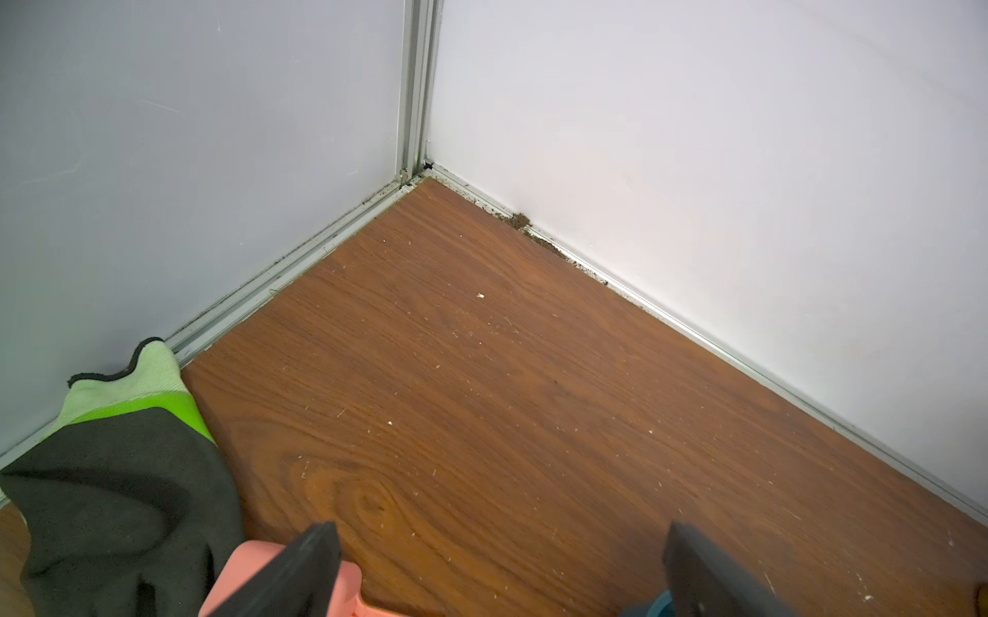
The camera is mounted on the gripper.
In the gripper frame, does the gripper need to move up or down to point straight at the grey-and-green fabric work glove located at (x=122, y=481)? In the gripper's frame, the vertical direction toward the grey-and-green fabric work glove located at (x=122, y=481) is down.
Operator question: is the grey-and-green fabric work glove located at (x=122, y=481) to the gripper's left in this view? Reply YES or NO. YES
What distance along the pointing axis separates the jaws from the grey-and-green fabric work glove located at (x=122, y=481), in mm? The grey-and-green fabric work glove located at (x=122, y=481): 97 millimeters.
